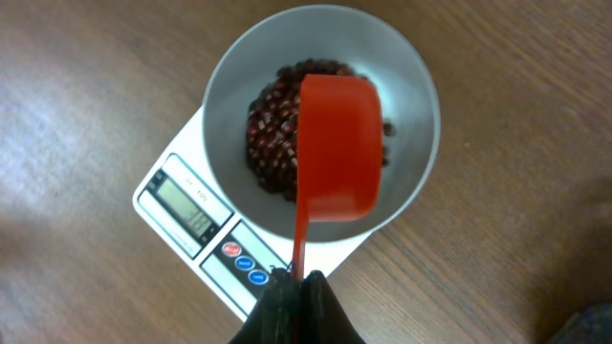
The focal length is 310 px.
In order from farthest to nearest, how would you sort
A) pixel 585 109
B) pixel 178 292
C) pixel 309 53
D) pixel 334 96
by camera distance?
pixel 178 292, pixel 585 109, pixel 309 53, pixel 334 96

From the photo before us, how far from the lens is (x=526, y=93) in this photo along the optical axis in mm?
220

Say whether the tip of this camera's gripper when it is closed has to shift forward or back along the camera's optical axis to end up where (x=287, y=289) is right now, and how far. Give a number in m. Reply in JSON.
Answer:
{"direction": "back", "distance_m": 0.017}

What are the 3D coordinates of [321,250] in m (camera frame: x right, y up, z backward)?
(0.013, -0.056, -0.220)

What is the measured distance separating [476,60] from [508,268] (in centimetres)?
15.4

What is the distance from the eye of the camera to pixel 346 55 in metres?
0.187

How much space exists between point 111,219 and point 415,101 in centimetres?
26.3

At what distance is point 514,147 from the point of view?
0.222 metres

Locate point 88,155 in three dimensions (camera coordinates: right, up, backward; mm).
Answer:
(-190, 14, -272)

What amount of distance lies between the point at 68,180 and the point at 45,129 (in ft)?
0.167

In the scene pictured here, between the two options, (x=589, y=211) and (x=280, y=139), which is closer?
(x=280, y=139)

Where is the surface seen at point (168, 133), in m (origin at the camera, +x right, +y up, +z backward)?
(-0.113, 0.032, -0.260)

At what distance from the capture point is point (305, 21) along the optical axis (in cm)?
16.2

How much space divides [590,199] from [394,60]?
17.9cm

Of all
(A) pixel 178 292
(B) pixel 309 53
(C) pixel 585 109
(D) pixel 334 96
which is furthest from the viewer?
(A) pixel 178 292

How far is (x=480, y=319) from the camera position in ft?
0.746

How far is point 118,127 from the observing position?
10.49 inches

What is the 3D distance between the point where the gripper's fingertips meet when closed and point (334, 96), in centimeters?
6.0

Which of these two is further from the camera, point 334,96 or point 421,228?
point 421,228

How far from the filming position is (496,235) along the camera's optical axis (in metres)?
0.225

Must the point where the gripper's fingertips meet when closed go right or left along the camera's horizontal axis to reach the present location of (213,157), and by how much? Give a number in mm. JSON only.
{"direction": "left", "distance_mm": 48}

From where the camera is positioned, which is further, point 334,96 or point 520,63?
point 520,63

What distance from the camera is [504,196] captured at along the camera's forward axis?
0.223 meters

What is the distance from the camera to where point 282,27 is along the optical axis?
16.3cm

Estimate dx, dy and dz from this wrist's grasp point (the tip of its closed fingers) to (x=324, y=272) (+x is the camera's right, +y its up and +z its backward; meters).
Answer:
(0.015, -0.038, -0.127)

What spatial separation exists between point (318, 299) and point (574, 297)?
0.246 metres

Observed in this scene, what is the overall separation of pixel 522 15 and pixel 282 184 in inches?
8.22
